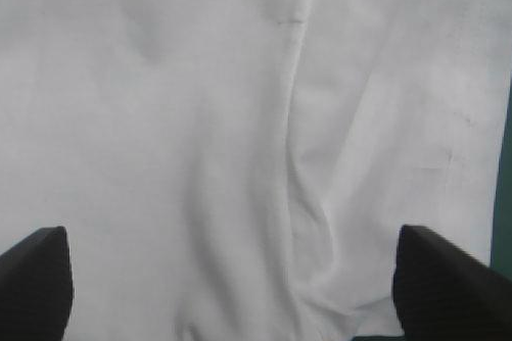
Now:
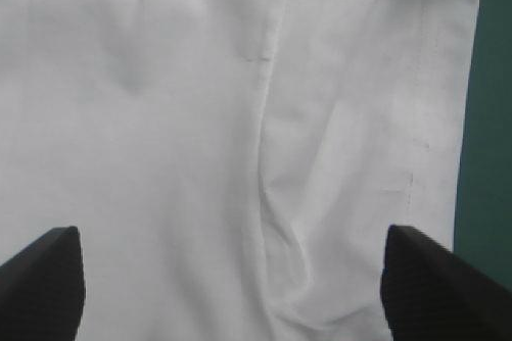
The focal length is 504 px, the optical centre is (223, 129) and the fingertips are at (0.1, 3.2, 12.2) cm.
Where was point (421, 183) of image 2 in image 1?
[460, 160]
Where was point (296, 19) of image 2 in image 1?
out of view
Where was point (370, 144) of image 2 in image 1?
[406, 117]
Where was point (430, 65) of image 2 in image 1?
[475, 32]
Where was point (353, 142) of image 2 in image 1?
[388, 114]
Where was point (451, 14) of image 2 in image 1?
out of view
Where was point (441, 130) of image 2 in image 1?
[484, 103]
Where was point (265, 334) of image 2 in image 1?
[290, 318]
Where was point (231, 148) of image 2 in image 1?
[258, 119]
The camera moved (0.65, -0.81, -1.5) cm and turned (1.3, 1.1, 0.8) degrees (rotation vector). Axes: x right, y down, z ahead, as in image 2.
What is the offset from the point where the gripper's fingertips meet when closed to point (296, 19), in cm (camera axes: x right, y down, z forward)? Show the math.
In image 1: out of view, so can't triangulate
Estimated depth ~ 22.4 cm
Right of the camera = (x - centre x) * depth / focal length = (296 - 223) * 22.4 / 504 = 3.2 cm
Down from the camera = (y - centre y) * depth / focal length = (19 - 129) * 22.4 / 504 = -4.9 cm
From the fingertips = (right, down, depth) - fingertips = (3.2, -4.9, 22.4) - (0.1, 3.2, 12.2) = (3.1, -8.1, 10.2) cm
Is that point where the fingertips would close? no
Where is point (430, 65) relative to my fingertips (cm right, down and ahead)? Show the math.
In image 1: (475, 32)
Lens distortion: small
Without the rotation = (475, 32) rotated by (-1.3, -1.1, -0.8) degrees = (461, 41)
Parallax in x = 461 - 430 = 31 px
Pixels from centre = 461 - 223 = 238 px
Depth = (focal length * move right - pixels from centre * move ahead) / parallax = (504 * 0.65 - 238 * (-1.5)) / 31 = (327.6 - (-357)) / 31 = 684.6 / 31 = 22.1 cm
Right of the camera = (x - centre x) * depth / focal length = (430 - 223) * 22.1 / 504 = 9.1 cm
Down from the camera = (y - centre y) * depth / focal length = (65 - 129) * 22.1 / 504 = -2.8 cm
From the fingertips = (right, down, depth) - fingertips = (9.1, -2.8, 22.1) - (0.1, 3.2, 12.2) = (9.0, -6.0, 9.9) cm
Is that point where the fingertips would close? no
